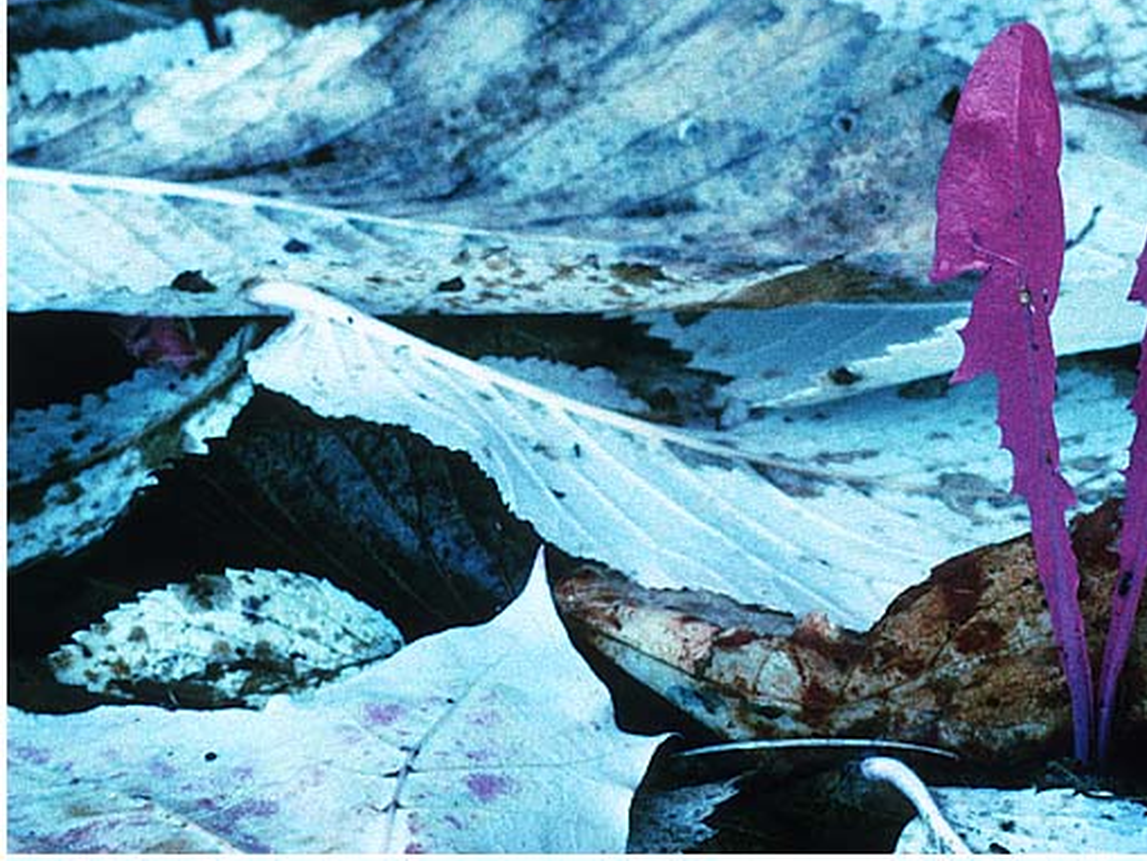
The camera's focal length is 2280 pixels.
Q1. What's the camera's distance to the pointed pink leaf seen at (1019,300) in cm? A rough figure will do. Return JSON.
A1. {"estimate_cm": 25}

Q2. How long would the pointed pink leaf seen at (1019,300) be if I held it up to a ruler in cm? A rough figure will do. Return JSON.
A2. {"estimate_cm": 8}

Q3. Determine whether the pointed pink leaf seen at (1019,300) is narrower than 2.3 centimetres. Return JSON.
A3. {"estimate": true}

